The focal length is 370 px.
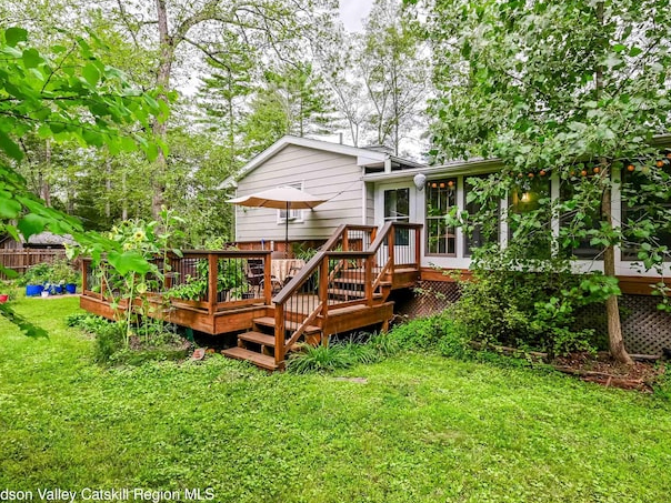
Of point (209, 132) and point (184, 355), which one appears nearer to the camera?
point (184, 355)

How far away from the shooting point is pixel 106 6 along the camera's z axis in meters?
8.89

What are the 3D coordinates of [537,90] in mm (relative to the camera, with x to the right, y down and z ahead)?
(2518, -2009, 4631)

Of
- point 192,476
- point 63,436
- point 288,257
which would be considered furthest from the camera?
point 288,257

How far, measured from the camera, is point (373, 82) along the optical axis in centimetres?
1767

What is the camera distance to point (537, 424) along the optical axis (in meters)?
3.21

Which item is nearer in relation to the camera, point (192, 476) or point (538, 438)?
point (192, 476)

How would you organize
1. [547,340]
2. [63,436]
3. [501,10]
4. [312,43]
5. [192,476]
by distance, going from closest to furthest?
1. [192,476]
2. [63,436]
3. [501,10]
4. [547,340]
5. [312,43]

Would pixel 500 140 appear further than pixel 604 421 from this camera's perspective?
Yes

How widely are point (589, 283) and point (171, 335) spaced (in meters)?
5.30

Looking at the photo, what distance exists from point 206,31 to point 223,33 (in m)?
0.52

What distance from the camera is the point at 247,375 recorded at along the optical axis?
4252 millimetres

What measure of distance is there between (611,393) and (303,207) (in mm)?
6212

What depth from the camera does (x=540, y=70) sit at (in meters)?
4.47

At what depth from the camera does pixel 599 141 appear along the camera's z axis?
3448mm

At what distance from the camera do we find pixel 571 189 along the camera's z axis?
599 cm

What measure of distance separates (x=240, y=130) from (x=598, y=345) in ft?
41.0

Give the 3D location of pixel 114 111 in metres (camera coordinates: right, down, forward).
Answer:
(-0.86, -0.54, 1.44)

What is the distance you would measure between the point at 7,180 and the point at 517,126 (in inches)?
182

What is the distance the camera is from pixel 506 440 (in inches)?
115

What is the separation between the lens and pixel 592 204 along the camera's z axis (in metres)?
4.04

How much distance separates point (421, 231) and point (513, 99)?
329cm

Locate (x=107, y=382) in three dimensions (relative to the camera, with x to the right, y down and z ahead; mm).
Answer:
(-2489, 1431, 4045)
